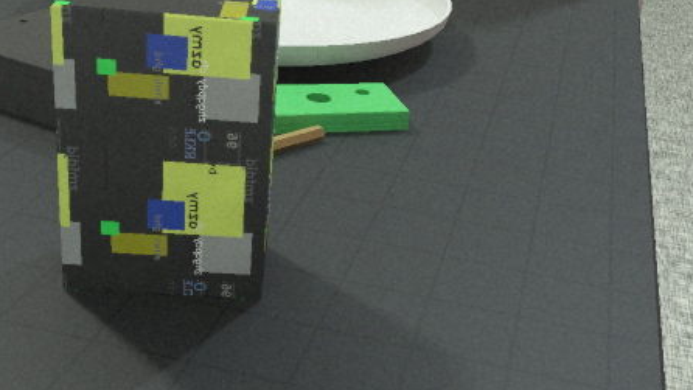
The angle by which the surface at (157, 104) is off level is 90 deg.
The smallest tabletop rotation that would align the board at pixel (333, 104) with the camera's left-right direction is 17 deg.
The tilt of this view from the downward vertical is 64 deg.
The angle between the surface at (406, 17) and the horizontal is 18 deg.
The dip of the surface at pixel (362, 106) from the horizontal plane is 2 deg.
